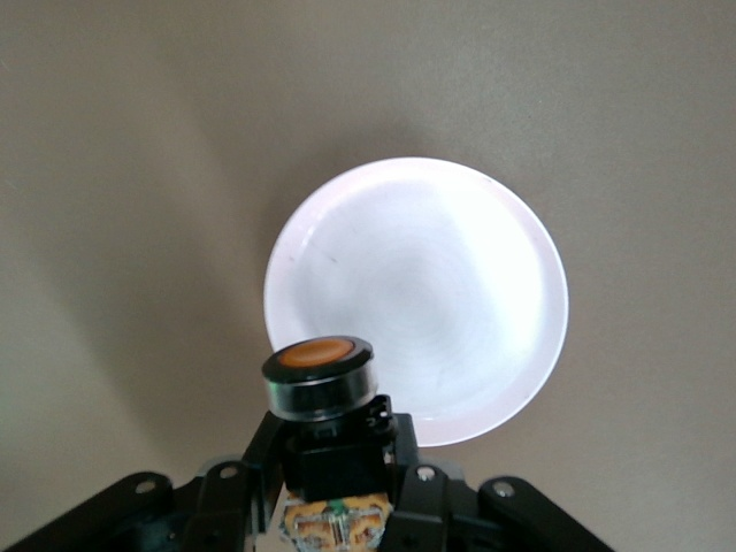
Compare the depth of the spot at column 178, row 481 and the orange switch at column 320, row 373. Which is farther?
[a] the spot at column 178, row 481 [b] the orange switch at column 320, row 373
a
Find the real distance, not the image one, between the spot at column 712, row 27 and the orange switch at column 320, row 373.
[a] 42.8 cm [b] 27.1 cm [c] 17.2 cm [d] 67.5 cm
b
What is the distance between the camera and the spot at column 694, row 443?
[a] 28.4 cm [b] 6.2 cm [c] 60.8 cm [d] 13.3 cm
a
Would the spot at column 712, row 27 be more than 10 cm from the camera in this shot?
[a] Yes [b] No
a
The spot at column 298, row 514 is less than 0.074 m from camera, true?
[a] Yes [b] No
b
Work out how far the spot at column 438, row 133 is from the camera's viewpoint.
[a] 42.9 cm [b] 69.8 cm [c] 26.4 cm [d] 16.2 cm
c
